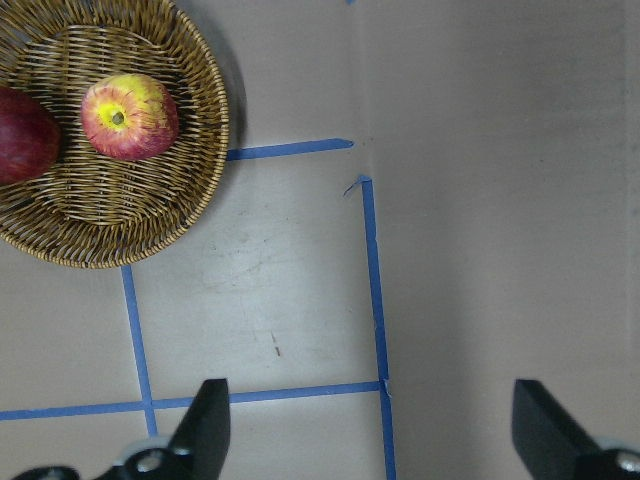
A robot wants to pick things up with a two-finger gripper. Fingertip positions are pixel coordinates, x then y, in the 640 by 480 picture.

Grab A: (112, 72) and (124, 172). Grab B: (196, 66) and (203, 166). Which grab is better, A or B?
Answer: A

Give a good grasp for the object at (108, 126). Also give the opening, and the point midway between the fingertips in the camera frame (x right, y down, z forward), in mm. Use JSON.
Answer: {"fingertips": [[123, 171], [147, 64]], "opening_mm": 90, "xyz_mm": [-158, -100, 385]}

